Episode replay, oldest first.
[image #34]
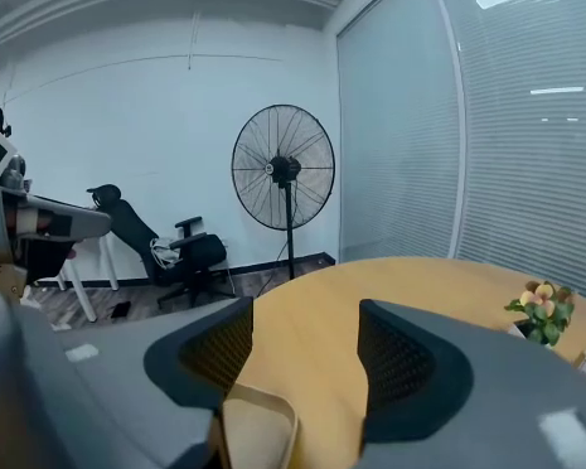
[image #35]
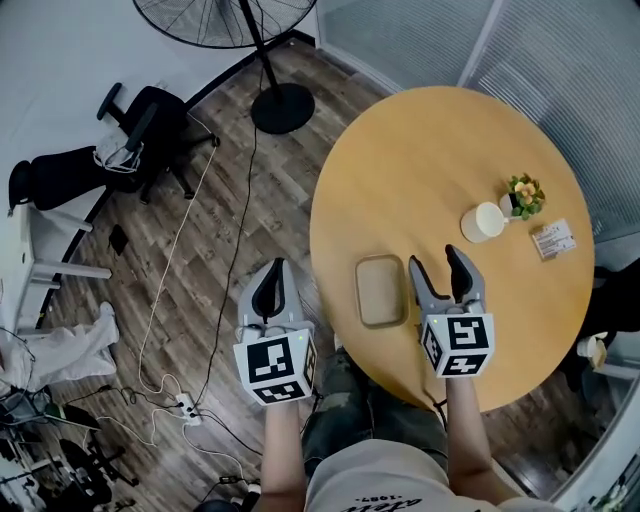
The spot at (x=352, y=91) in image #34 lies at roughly 1.2m from the camera.
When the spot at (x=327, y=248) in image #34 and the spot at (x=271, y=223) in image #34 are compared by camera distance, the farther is the spot at (x=327, y=248) in image #34.
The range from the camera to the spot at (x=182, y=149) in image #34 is 1.4m.
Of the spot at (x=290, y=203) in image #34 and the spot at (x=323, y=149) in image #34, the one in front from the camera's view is the spot at (x=323, y=149) in image #34.
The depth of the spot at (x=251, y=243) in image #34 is 1.8m.
